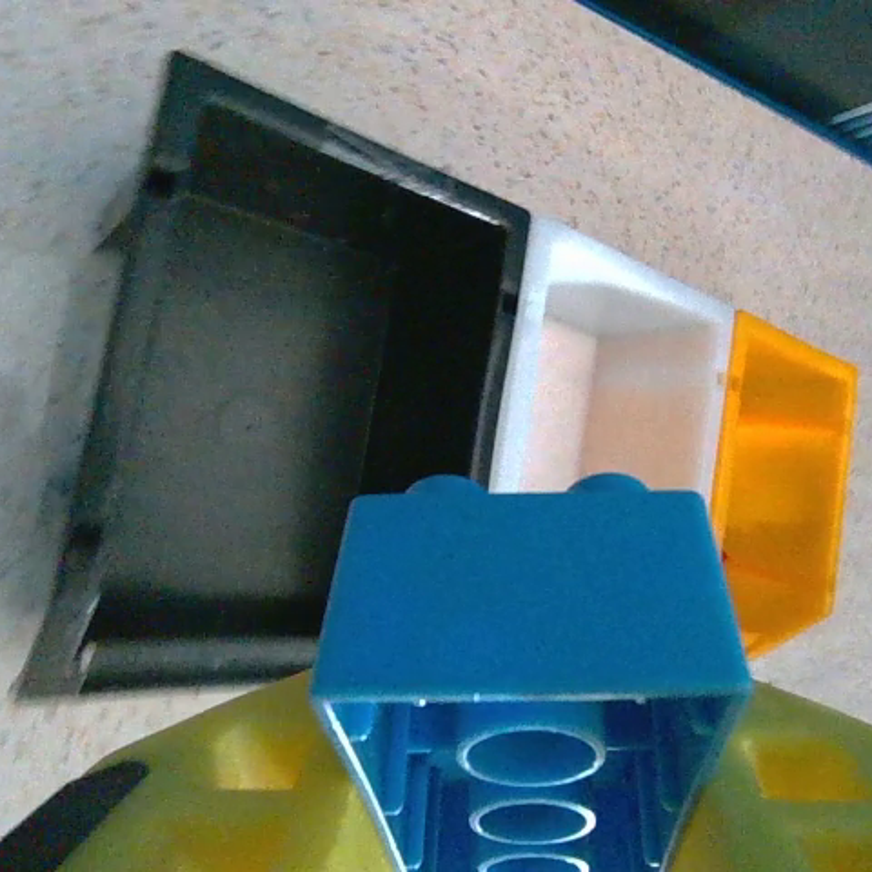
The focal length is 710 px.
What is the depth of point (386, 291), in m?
0.297
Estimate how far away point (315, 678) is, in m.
0.057
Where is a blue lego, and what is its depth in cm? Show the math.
Position in the image: (533, 685)
Opposite edges: (313, 673), (747, 673)
Apparent span = 747 - 313 = 434 px
Actual span ≈ 3.5 cm
Distance = focal length * actual span / apparent span = 710 * 3.5 / 434 = 5.7 cm
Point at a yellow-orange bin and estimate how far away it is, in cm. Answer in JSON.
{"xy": [787, 418], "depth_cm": 41.9}
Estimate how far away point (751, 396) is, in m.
0.432
